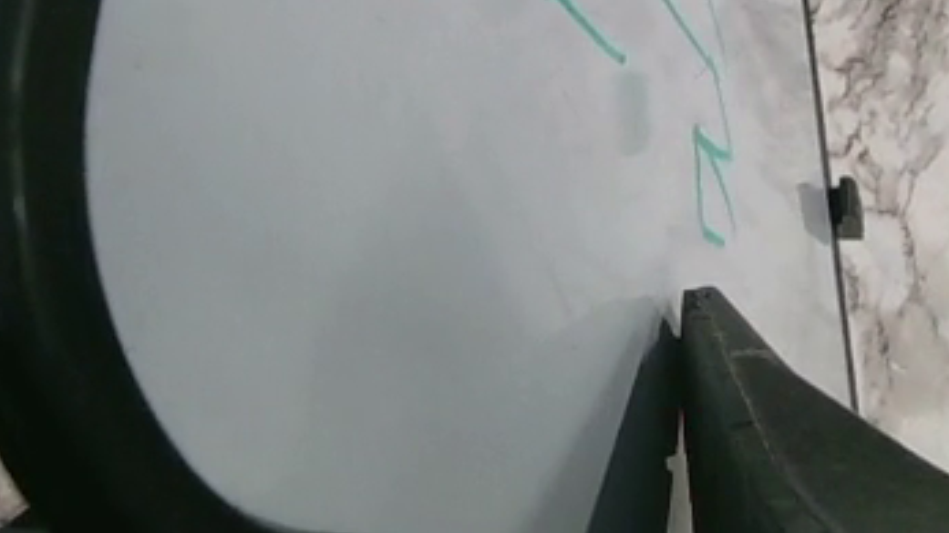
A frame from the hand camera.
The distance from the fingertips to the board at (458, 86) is 5.2 centimeters.
